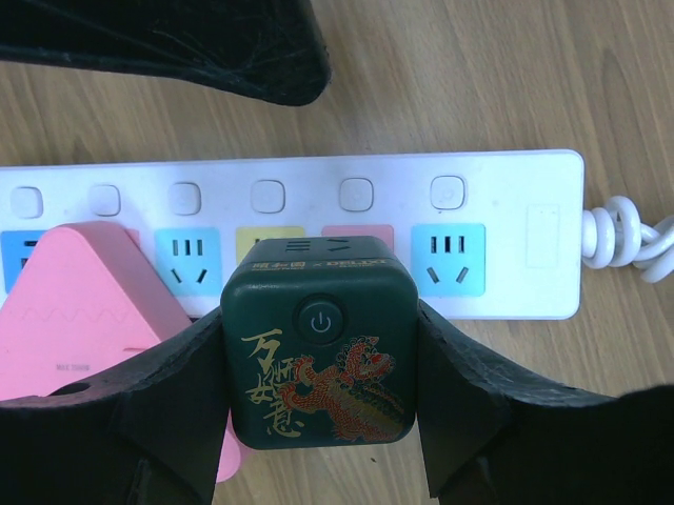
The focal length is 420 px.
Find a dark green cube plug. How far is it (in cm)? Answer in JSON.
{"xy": [318, 363], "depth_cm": 11.8}
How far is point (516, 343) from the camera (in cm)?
22.2
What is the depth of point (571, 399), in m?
0.06
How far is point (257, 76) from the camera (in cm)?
8.0
